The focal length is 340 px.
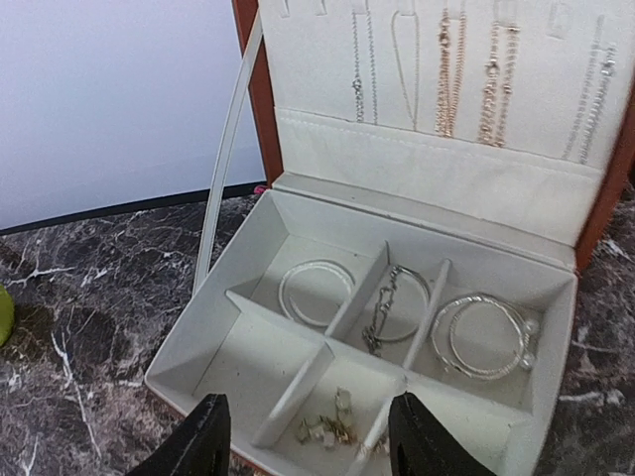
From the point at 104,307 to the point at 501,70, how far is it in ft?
1.280

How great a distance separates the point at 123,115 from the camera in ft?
0.987

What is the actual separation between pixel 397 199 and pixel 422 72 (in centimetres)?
8.5

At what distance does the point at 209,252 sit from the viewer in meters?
0.219

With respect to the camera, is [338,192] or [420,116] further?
[338,192]

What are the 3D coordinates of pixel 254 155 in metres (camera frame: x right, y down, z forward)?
(-0.055, -0.086, 0.341)

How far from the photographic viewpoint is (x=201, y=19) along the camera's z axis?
220 mm

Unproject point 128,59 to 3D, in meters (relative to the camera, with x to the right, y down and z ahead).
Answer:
(-0.162, -0.161, 0.248)

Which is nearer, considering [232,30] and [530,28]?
[530,28]

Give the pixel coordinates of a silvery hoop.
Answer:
(316, 292)

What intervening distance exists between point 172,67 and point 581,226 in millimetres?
333

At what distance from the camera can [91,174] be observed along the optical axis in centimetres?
37.8

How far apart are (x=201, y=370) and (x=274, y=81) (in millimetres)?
215

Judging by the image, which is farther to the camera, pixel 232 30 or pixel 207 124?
pixel 207 124

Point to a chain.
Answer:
(384,305)

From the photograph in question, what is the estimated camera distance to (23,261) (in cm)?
40.7

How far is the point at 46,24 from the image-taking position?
20.5 cm

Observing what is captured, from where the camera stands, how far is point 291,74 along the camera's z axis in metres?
0.203

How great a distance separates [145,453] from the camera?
0.215 metres
